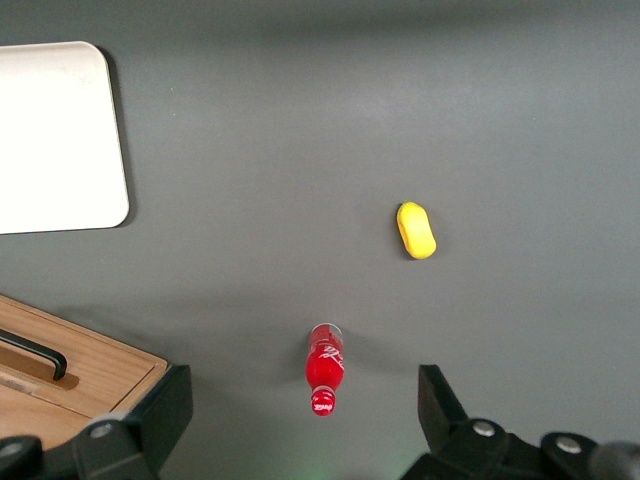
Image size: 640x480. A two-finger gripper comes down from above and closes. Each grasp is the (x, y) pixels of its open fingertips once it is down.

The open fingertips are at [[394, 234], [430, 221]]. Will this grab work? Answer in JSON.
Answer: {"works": true}

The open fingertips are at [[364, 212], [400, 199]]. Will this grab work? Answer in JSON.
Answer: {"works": false, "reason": "slips"}

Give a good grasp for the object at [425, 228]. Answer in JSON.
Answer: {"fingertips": [[393, 236], [431, 222]]}

